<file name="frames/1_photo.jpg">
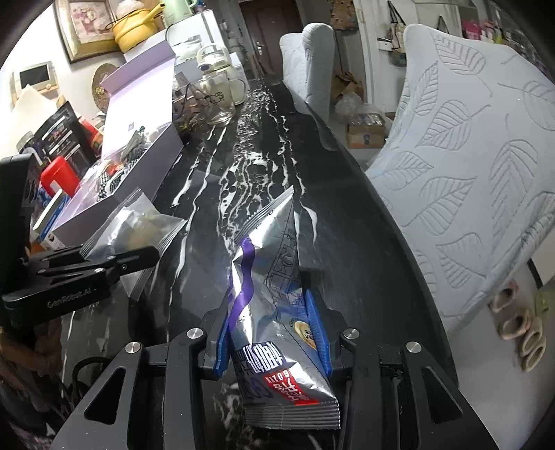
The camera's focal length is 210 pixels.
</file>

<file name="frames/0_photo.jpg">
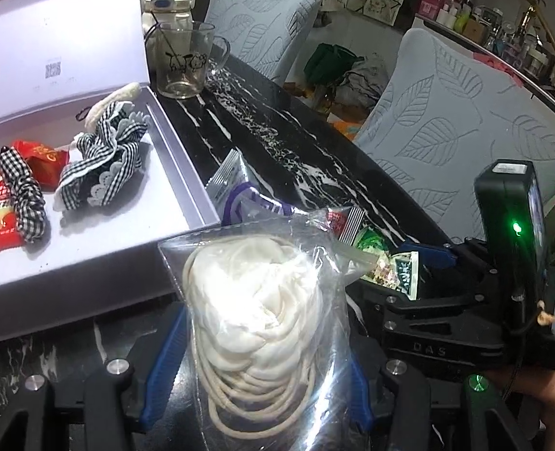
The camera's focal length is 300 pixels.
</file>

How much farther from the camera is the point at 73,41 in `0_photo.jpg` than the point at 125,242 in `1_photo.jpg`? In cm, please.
7.8 cm.
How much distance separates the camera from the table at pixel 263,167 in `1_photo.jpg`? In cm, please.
24.6 cm.
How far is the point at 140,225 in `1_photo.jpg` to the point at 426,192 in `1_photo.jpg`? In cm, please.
43.0 cm.
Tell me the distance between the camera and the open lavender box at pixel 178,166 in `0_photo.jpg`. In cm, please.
23.2 cm.
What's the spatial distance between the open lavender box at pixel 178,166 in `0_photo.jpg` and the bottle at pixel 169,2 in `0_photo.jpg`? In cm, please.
34.2 cm.
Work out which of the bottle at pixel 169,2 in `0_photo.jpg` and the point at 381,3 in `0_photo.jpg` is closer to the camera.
The bottle at pixel 169,2 in `0_photo.jpg`.
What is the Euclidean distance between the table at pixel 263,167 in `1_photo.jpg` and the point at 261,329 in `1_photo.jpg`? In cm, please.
20.6 cm.
